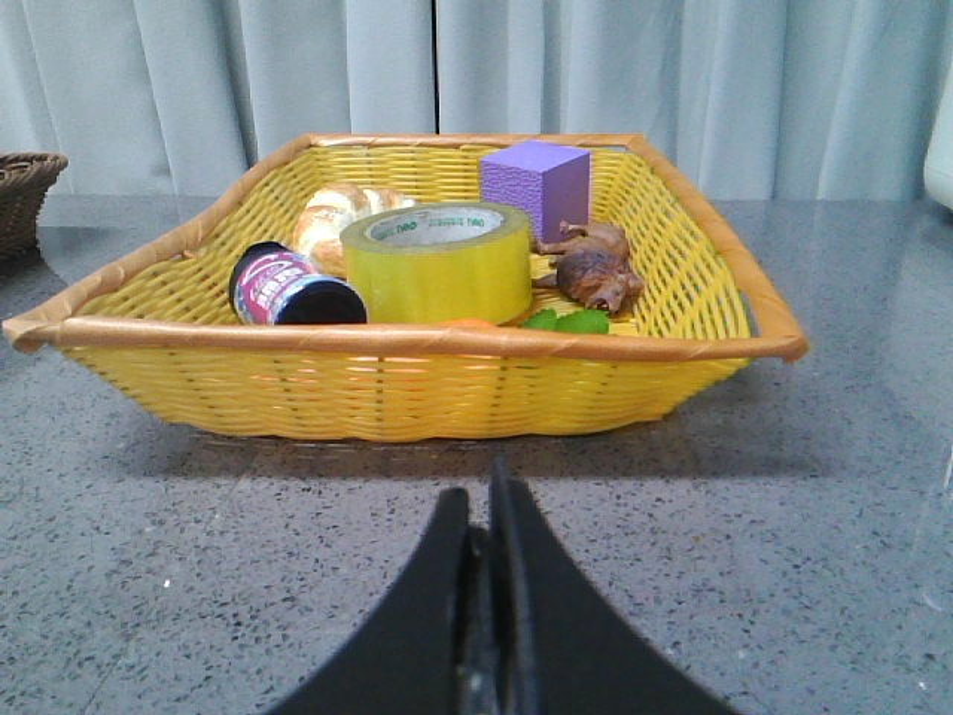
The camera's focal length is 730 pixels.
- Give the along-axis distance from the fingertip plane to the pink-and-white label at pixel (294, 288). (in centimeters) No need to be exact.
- Still 23 cm.
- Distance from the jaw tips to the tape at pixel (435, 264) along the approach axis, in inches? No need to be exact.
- Looks like 11 in.
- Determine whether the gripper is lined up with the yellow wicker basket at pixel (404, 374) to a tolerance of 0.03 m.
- no
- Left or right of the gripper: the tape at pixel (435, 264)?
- Hmm, left.
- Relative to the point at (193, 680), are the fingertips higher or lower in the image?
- The fingertips are higher in the image.
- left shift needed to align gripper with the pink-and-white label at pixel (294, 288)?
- yes
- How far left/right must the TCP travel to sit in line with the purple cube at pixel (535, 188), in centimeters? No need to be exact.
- Roughly 4 cm to the right for the purple cube at pixel (535, 188).
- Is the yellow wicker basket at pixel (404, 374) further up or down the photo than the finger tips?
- In the photo, the yellow wicker basket at pixel (404, 374) appears further up.
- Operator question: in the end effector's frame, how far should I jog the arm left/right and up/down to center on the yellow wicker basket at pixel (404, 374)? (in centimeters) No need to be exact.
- The in-plane displacement from the gripper axis to the yellow wicker basket at pixel (404, 374) amounts to 3 cm to the left and 4 cm down.
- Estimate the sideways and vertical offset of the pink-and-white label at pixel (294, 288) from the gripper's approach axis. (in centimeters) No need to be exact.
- In the gripper's own frame, pointing the fingers straight at the pink-and-white label at pixel (294, 288) calls for a shift of 9 cm to the left and 3 cm down.
